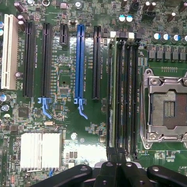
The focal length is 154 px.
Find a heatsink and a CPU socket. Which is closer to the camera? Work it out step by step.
Heatsink: pixel (41, 151), depth ≈ 17.9 cm
CPU socket: pixel (170, 105), depth ≈ 20.0 cm
Depths: 17.9 < 20.0
Closer: heatsink
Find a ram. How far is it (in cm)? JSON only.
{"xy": [112, 89], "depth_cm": 19.3}
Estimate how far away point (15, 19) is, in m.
0.18
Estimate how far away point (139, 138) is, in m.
0.20
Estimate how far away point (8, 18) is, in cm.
17.5
